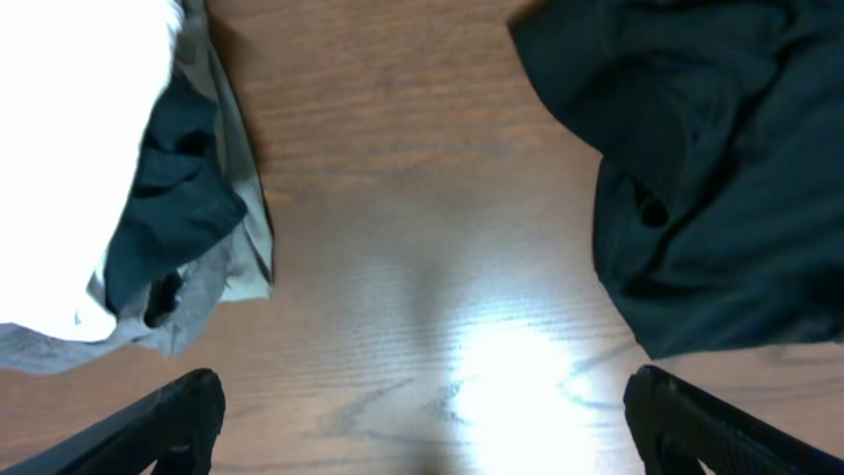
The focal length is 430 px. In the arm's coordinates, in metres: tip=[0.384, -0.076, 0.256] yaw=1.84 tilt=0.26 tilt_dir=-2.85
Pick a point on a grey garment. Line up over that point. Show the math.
Grey garment: pixel (36, 354)
Going straight down, the gripper lands at: (425, 216)
Gap right in the image ~ -0.282 m
Gap up in the image ~ -0.094 m
Image right, in the arm's axes = (cos(yaw), sin(yaw)) = (cos(1.84), sin(1.84)) = (-0.266, 0.964)
Image up, in the arm's axes = (-sin(yaw), cos(yaw)) = (-0.964, -0.266)
Move = gap right * image right + gap up * image up = -0.282 * (-0.266, 0.964) + (-0.094) * (-0.964, -0.266) = (0.166, -0.247) m
Target = tip + move = (0.384, -0.076) + (0.166, -0.247) = (0.550, -0.323) m
Distance to move = sqrt(0.166**2 + (-0.247)**2) = 0.298 m
Lined up before the move (within 0.02 m)? 0.298 >= 0.02, so no
